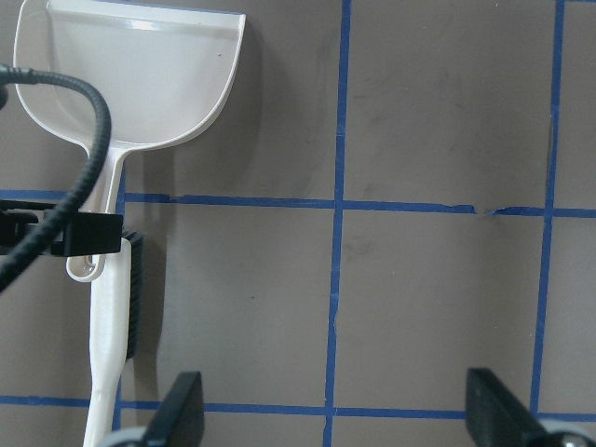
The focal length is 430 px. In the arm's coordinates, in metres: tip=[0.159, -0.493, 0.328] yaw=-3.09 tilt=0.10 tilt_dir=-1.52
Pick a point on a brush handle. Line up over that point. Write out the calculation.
Brush handle: at (110, 289)
Going straight down, the gripper lands at: (312, 276)
Offset right in the image ~ -0.204 m
Offset up in the image ~ -0.002 m
Image right, in the arm's axes = (cos(yaw), sin(yaw)) = (cos(-3.09), sin(-3.09)) = (-0.999, -0.052)
Image up, in the arm's axes = (-sin(yaw), cos(yaw)) = (0.052, -0.999)
Move = offset right * image right + offset up * image up = -0.204 * (-0.999, -0.052) + (-0.002) * (0.052, -0.999) = (0.204, 0.013) m
Goal = tip + move = (0.159, -0.493) + (0.204, 0.013) = (0.363, -0.480) m
Distance to move = sqrt(0.204**2 + 0.013**2) = 0.204 m
Lined up already (within 0.02 m)? 0.204 >= 0.02, so no
